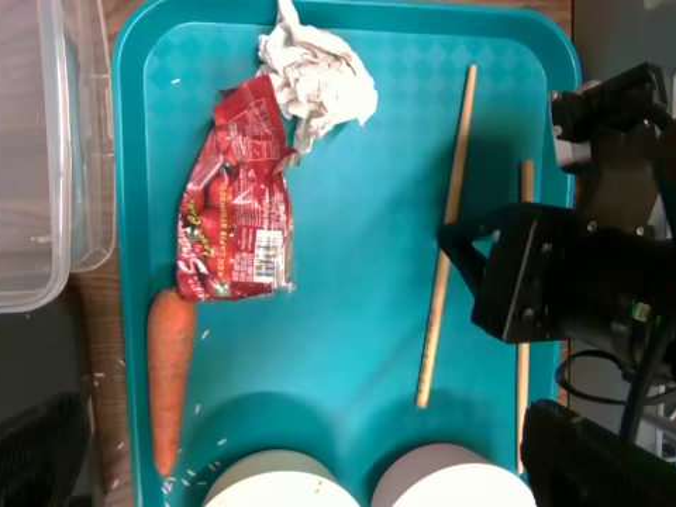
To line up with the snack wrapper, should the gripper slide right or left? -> Left
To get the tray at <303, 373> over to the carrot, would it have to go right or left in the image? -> Left
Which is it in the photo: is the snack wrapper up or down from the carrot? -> Up
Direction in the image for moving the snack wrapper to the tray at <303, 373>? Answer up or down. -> Down
